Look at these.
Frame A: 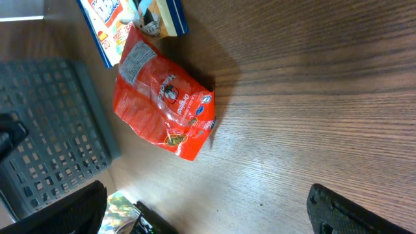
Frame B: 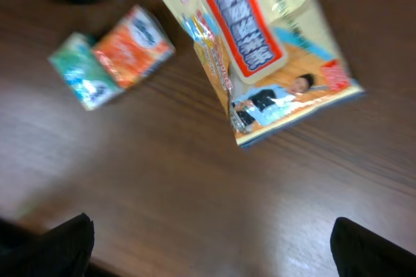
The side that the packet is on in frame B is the right.
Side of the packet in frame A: left.
